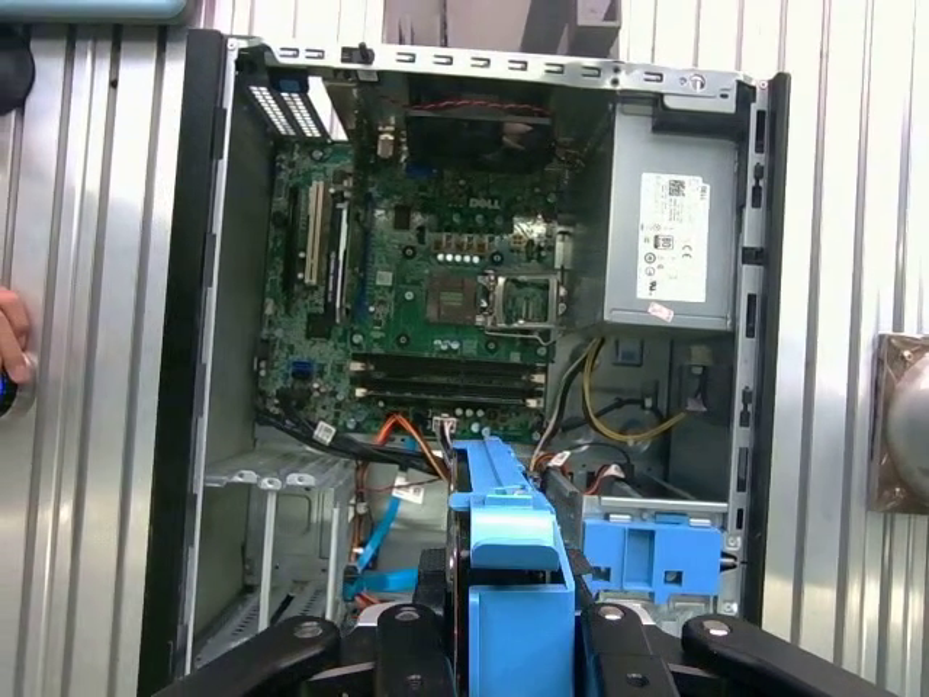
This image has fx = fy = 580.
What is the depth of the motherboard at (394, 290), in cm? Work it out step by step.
Physical size ≈ 24.5 cm
Opposite edges: (268, 281), (562, 304)
Size in pixels = √((562 - 268)² + (304 - 281)²) = 295 px
Distance from the camera = focal length × physical size / size in pixels = 580 × 24.5 / 295 = 48.2 cm
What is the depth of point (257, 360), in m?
0.469
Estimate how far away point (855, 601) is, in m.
0.510
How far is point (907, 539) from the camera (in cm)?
51.3
